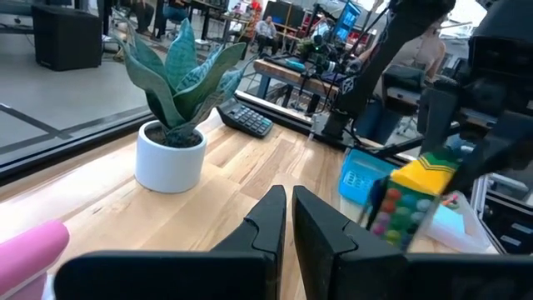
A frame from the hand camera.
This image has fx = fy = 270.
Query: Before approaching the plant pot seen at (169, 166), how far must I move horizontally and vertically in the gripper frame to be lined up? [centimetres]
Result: left 14.8 centimetres; down 9.0 centimetres
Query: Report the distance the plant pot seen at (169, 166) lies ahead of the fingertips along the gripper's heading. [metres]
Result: 0.248 metres
